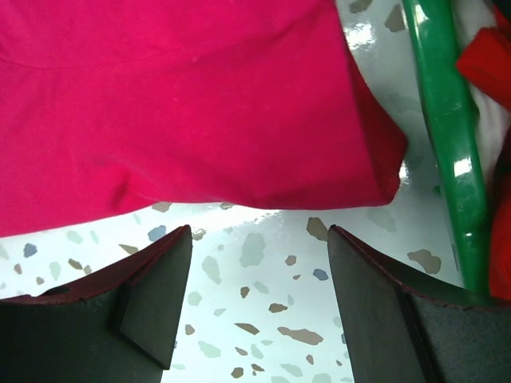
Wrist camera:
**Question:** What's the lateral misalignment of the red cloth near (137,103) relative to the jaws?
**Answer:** left: 74 mm

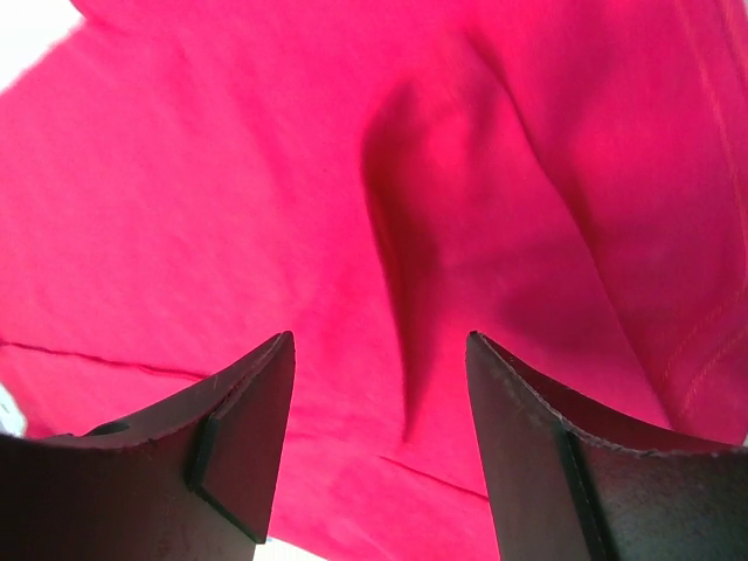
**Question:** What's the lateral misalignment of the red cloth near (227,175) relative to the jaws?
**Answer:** left: 69 mm

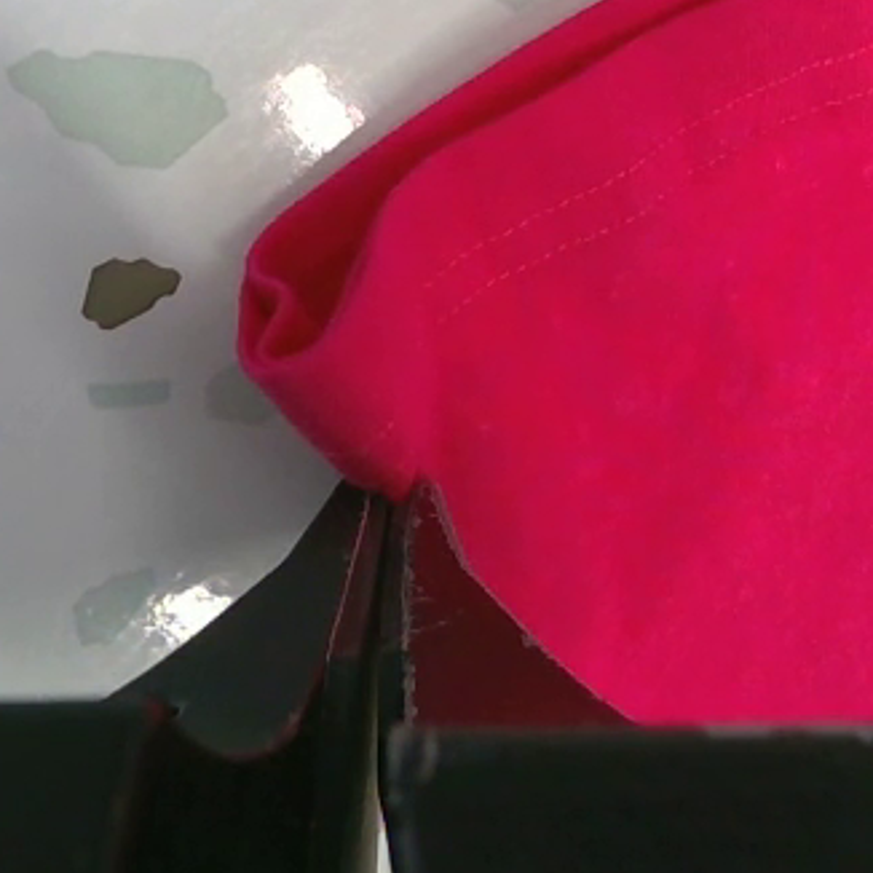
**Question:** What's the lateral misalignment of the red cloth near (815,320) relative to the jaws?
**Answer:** right: 66 mm

